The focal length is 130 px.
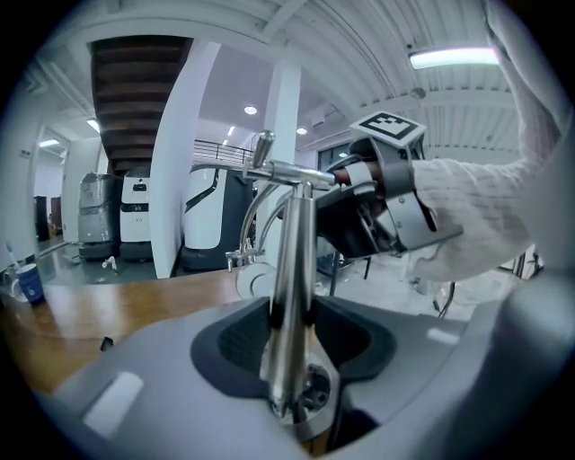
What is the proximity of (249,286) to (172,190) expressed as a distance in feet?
4.716

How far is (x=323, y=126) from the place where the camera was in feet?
15.577

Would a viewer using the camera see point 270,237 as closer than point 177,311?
No

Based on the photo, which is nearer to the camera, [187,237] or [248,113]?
[187,237]

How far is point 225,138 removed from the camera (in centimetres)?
476.9

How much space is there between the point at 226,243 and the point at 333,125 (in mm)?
6046

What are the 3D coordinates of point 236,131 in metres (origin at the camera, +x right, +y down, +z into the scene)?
(-2.356, -4.275, 4.867)

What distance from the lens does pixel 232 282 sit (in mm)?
355

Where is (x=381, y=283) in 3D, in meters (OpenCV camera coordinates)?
(1.327, 0.785, 1.711)

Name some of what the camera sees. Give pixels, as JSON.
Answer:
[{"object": "chrome stem", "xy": [292, 269]}]

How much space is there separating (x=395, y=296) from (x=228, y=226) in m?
2.115

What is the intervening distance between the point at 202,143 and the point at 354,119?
5.438 meters

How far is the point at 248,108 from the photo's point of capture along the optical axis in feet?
11.645

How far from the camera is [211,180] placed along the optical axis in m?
1.043

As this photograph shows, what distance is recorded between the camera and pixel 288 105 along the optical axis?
2.887 ft

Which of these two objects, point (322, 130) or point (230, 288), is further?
point (322, 130)

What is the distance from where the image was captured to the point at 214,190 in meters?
1.067

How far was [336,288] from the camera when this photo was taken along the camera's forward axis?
1.593 m
